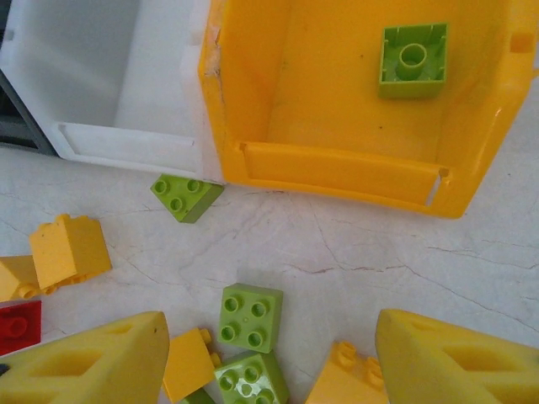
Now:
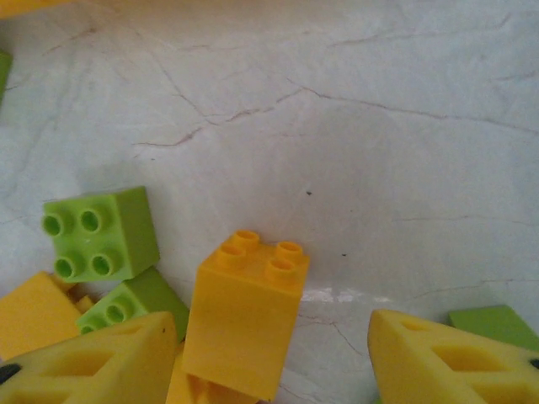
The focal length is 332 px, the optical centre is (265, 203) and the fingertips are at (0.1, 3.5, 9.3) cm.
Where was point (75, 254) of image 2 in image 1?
[237, 327]
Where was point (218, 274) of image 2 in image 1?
[339, 369]
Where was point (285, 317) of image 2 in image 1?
[375, 403]
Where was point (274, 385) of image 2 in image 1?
out of view
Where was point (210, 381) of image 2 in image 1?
out of view
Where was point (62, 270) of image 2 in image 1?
[223, 334]
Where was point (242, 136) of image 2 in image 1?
[358, 281]
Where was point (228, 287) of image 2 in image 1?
[343, 379]
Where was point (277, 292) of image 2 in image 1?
[374, 392]
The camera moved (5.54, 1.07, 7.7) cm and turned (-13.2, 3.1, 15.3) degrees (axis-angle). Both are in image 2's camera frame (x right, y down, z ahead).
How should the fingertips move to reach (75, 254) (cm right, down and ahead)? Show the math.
In image 1: (237, 327)
Lens distortion: small
Corrected for the turn = (237, 327) rotated by (13.2, -3.1, -15.3) degrees = (243, 252)
Parallax in x = 243 − 75 = 168 px
Pixels from centre = 243 − 265 = -22 px
Depth = (focal length × move right − pixels from centre × move ahead) ÷ parallax = (332 × 5.54 − (-22) × 7.7) ÷ 168 = (1839.28 − (-169.4)) ÷ 168 = 2008.68 ÷ 168 = 12.0 cm
Right of the camera = (x − centre x) × depth ÷ focal length = (75 − 265) × 12.0 ÷ 332 = -6.9 cm
Down from the camera = (y − centre y) × depth ÷ focal length = (254 − 203) × 12.0 ÷ 332 = 1.8 cm
Offset = (right, down, depth) − fingertips = (-6.9, 1.8, 12.0) − (0.1, 3.5, 9.3) = (-7.0, -1.7, 2.7) cm
Between the fingers? no
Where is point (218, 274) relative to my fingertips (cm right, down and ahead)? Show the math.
In image 1: (339, 369)
Lens distortion: small
Corrected for the turn = (339, 369) rotated by (13.2, -3.1, -15.3) degrees = (344, 261)
Parallax in x = 344 − 218 = 126 px
Pixels from centre = 344 − 265 = 79 px
Depth = (focal length × move right − pixels from centre × move ahead) ÷ parallax = (332 × 5.54 − 79 × 7.7) ÷ 126 = (1839.28 − 608.3) ÷ 126 = 1230.98 ÷ 126 = 9.8 cm
Right of the camera = (x − centre x) × depth ÷ focal length = (218 − 265) × 9.8 ÷ 332 = -1.4 cm
Down from the camera = (y − centre y) × depth ÷ focal length = (274 − 203) × 9.8 ÷ 332 = 2.1 cm
Offset = (right, down, depth) − fingertips = (-1.4, 2.1, 9.8) − (0.1, 3.5, 9.3) = (-1.5, -1.4, 0.5) cm
Between the fingers? maybe
